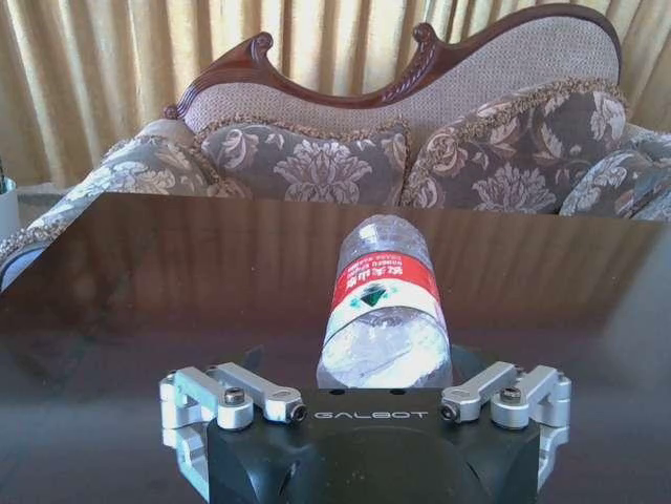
Next, the distance between the surface at (7,316) and the surface at (209,296).
12.7 centimetres.
What's the range from the camera to the surface at (406,161)?
143.1 centimetres.
Measure the surface at (203,153) to the surface at (406,161), straight line.
67.1 centimetres.
What's the depth of the surface at (7,316) in this frame?
26.7 centimetres.
Please estimate how far the surface at (456,272) lies from the surface at (247,247).
18.4 centimetres.
Say the depth of the surface at (247,247).
36.8 centimetres.
